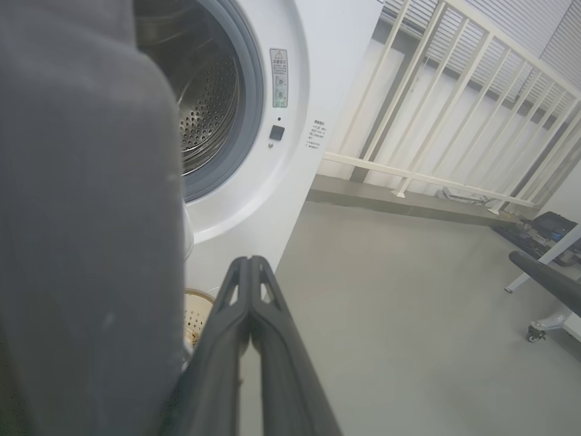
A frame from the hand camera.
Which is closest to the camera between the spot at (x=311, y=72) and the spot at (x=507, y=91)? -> spot at (x=311, y=72)
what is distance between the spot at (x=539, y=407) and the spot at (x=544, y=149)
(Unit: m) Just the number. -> 1.70
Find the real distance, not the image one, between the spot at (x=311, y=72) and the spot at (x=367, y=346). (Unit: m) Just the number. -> 0.69
